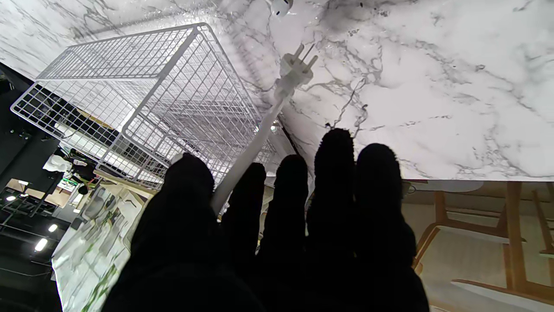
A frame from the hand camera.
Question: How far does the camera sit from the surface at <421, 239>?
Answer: Around 21.6 in

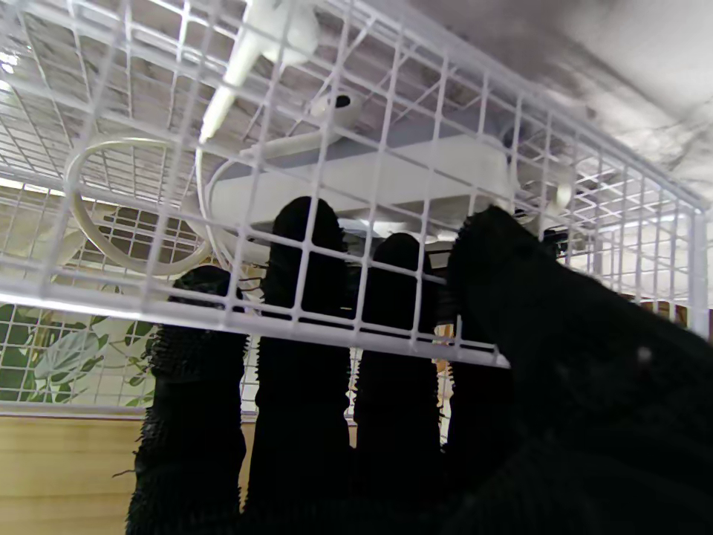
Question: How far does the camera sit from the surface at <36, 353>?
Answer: Around 23.3 in

